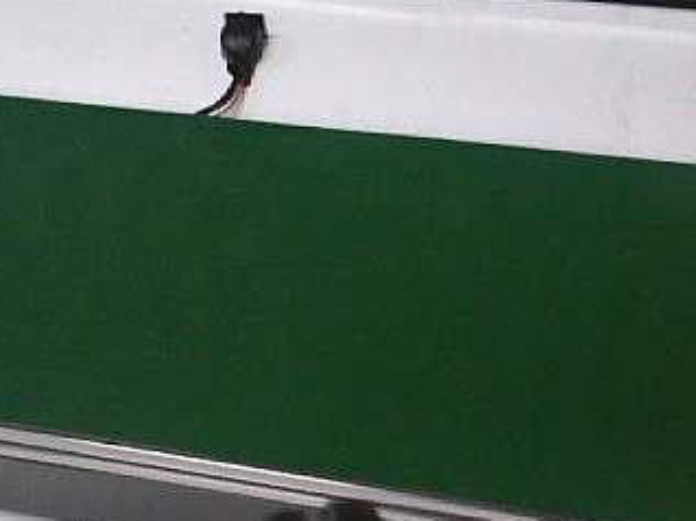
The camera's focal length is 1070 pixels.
Query: For this image, is the spot at pixel column 27, row 190 less than 230 millimeters away from the camera? Answer yes or no.
Result: No.
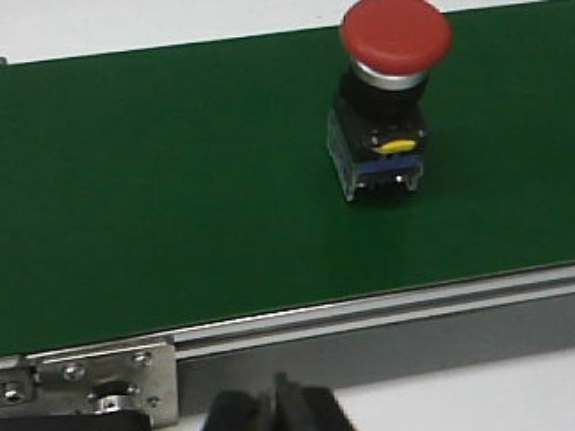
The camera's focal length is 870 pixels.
Query: For this image, is the spot at pixel column 282, row 152 less than 800 millimeters away from the camera? Answer yes or no.
Result: Yes.
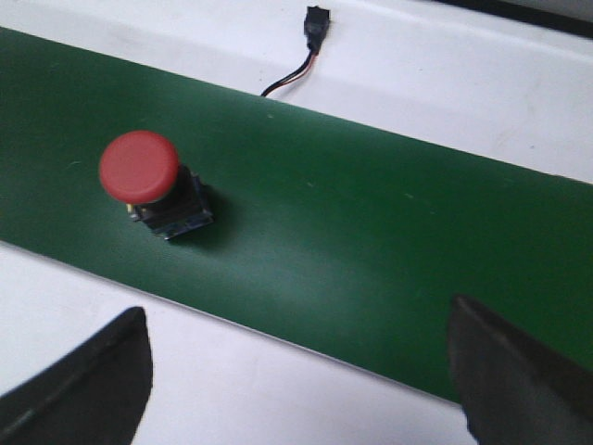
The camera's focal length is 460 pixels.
Query: For this image, is the spot at pixel column 292, row 101 less than 580 millimeters away from the camera? Answer yes or no.
Result: Yes.
